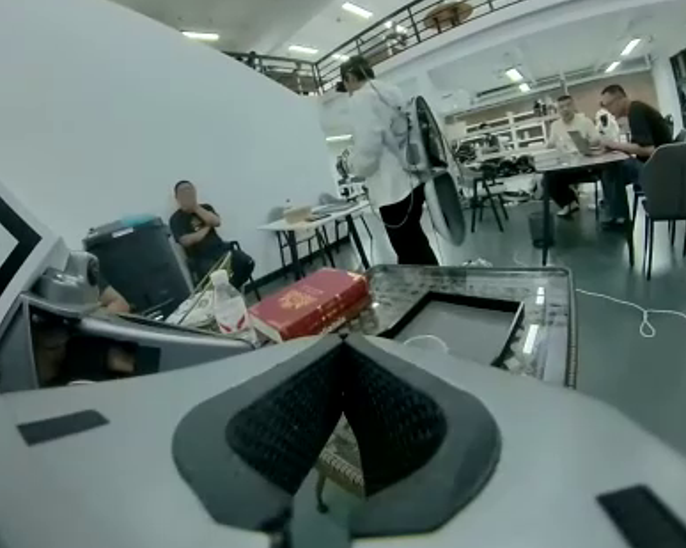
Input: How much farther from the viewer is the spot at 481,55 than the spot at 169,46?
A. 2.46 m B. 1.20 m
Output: B
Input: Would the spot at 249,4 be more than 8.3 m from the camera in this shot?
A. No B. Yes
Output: A
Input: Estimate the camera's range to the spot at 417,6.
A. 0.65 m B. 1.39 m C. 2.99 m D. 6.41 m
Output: C
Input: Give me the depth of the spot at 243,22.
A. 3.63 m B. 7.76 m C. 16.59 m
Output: A
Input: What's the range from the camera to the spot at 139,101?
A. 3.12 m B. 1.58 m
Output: B
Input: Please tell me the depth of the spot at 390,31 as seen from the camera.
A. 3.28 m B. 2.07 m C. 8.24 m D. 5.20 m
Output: A
